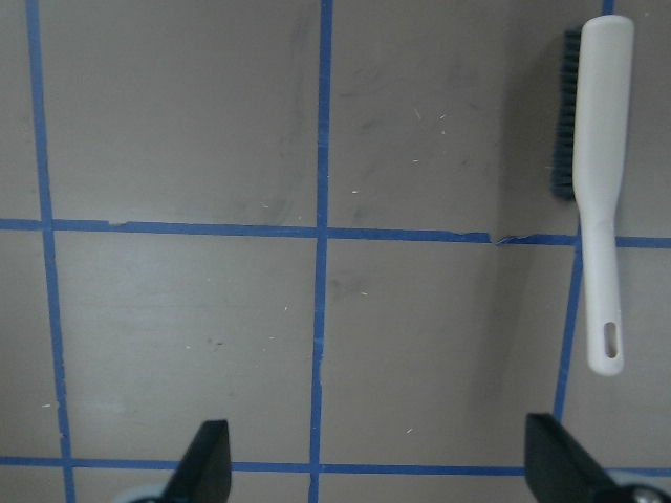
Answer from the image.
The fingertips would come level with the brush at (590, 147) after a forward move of 23 cm.
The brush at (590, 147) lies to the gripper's right.
